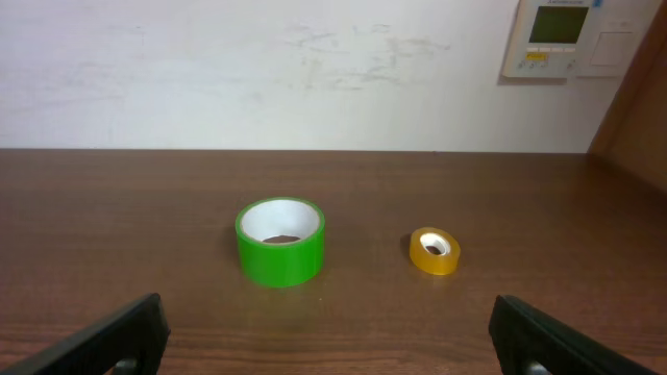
Sweeping across the image from its left edge, which of the green tape roll at (278, 265) or the yellow tape roll at (436, 264) would the gripper draw level with first?
the green tape roll
Seen from the camera, does reaching the yellow tape roll at (436, 264) from its left put the hand between the green tape roll at (278, 265) and the yellow tape roll at (436, 264)?
yes
